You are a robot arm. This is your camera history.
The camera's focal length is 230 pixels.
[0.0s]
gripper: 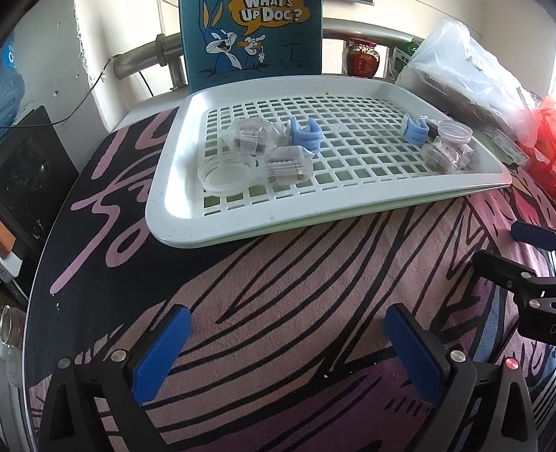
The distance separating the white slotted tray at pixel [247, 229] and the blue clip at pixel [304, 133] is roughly 10 centimetres.
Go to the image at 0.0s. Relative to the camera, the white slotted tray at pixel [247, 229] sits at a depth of 10 centimetres.
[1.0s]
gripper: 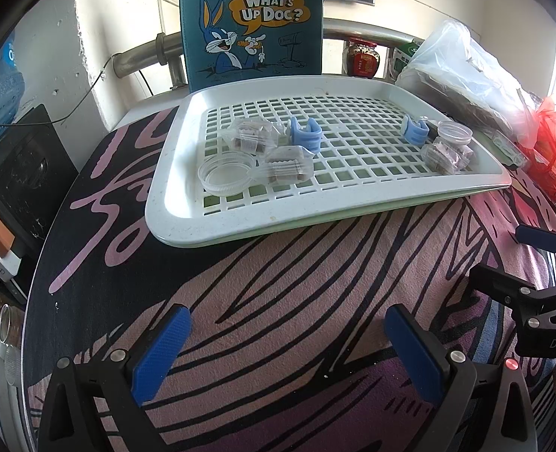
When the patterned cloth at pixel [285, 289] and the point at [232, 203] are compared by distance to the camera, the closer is the patterned cloth at pixel [285, 289].
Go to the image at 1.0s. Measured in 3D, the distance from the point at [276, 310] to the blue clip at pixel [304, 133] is 13 centimetres.
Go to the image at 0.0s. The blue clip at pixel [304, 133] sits 17 centimetres from the camera.
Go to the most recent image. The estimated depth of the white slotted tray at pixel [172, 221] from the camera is 11 centimetres.
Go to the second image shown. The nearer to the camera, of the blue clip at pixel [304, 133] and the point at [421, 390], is the point at [421, 390].
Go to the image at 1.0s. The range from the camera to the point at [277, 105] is 26 centimetres.
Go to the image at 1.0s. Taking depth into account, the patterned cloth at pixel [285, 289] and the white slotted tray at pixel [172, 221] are 7 centimetres apart.
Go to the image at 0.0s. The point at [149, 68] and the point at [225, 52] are 36 centimetres apart.
